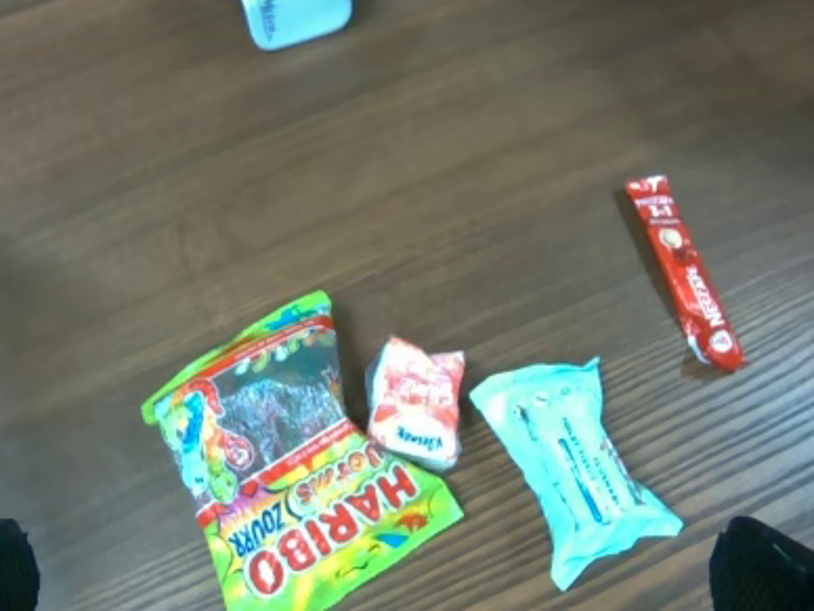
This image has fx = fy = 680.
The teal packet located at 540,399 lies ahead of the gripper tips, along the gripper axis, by 0.269 meters.
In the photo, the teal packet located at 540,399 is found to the right of the gripper.
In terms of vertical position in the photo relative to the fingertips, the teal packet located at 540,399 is further up.
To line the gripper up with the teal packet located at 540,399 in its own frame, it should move 0.096 meters to the right and 0.151 meters down.
